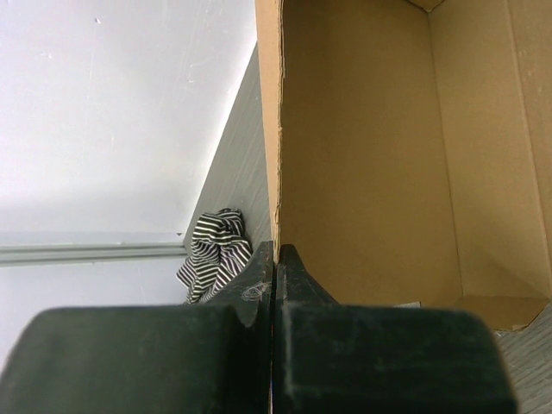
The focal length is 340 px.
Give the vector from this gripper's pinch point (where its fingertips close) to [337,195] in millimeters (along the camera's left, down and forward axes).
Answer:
(-39, -25, 56)

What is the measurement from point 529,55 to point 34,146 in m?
0.671

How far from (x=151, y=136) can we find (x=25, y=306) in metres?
0.396

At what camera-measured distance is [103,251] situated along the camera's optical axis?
0.761 m

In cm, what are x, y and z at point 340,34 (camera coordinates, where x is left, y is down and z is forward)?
(-4.3, -11.7, 22.6)

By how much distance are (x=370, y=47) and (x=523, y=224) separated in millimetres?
159

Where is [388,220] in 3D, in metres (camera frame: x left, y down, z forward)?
(-0.074, 0.008, 0.223)

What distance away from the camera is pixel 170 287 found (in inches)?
30.92

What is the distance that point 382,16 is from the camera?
252 millimetres

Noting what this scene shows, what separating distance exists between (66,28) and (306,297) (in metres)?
0.565

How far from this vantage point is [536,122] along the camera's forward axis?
215mm

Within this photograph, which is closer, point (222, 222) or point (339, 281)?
point (339, 281)

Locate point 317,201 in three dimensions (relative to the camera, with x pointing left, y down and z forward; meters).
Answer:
(-0.024, -0.004, 0.198)

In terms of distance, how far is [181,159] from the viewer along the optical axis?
2.291 feet

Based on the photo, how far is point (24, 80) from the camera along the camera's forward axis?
1.627 feet

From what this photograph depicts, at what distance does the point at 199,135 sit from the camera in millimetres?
675

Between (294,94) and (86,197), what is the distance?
61.5 cm

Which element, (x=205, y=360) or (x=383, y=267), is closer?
(x=205, y=360)

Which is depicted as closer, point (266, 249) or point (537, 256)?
point (266, 249)

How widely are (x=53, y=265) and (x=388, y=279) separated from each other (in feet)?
2.421

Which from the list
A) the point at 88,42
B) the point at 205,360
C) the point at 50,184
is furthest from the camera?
the point at 50,184

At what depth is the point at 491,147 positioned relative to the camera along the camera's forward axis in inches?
9.28

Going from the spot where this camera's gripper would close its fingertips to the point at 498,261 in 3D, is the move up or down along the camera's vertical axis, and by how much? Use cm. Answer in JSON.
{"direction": "down", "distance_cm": 2.0}

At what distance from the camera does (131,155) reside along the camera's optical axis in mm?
647

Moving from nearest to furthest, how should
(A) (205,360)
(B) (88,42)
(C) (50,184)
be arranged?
1. (A) (205,360)
2. (B) (88,42)
3. (C) (50,184)

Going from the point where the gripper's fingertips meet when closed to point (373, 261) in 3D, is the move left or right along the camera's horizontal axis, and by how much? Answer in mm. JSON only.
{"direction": "right", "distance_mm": 62}

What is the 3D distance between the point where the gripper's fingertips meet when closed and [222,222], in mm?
398
